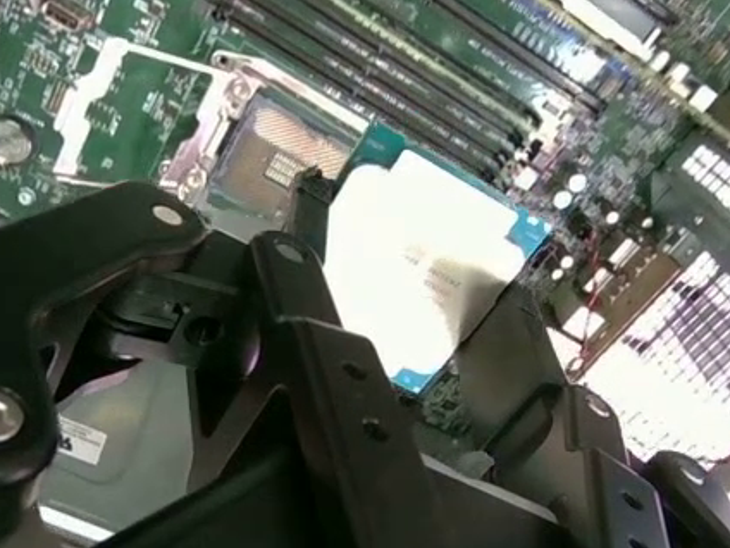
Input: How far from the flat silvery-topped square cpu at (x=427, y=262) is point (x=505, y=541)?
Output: approximately 7.3 centimeters
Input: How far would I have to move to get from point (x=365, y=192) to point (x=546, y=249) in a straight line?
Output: approximately 20.9 centimeters
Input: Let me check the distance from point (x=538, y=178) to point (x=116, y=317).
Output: approximately 24.6 centimeters
